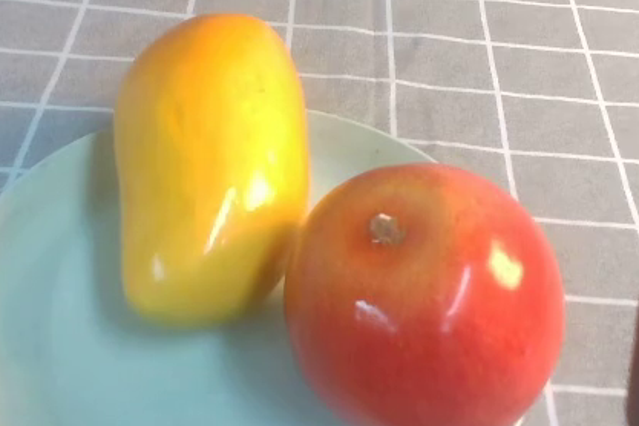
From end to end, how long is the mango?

I make the mango about 106 mm.

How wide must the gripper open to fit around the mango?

About 63 mm.

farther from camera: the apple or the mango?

Looks like the mango.

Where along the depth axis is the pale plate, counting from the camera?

About 275 mm from the camera.

